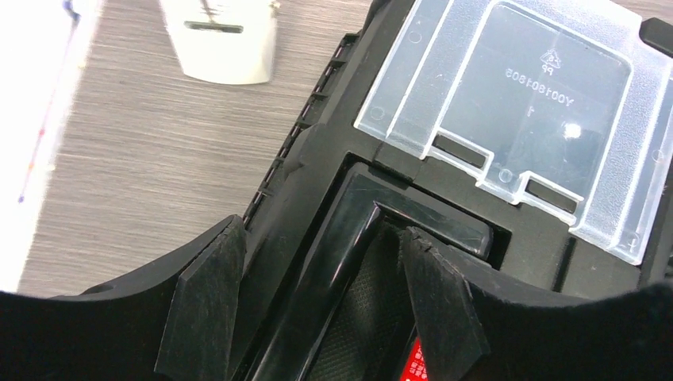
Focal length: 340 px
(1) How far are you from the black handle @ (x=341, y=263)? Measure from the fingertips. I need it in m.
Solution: 0.018 metres.
